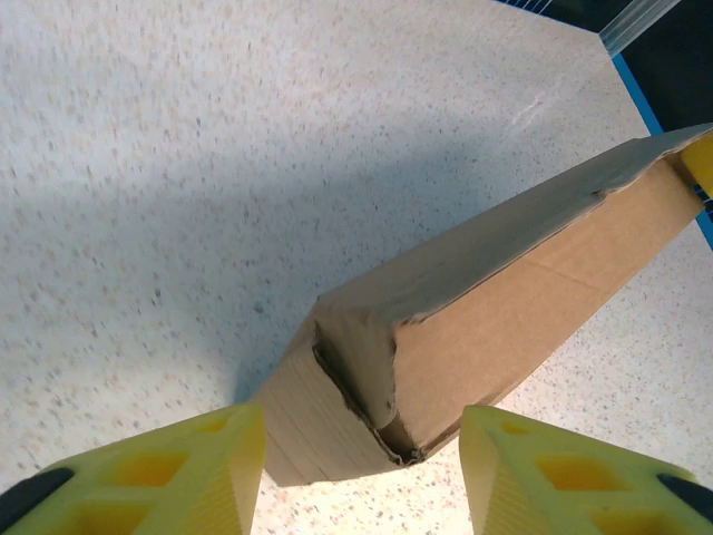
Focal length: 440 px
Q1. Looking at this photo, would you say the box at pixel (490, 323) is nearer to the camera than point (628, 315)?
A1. yep

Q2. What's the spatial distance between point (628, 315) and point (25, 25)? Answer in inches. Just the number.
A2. 23.4

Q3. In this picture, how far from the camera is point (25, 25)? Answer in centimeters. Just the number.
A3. 30.2

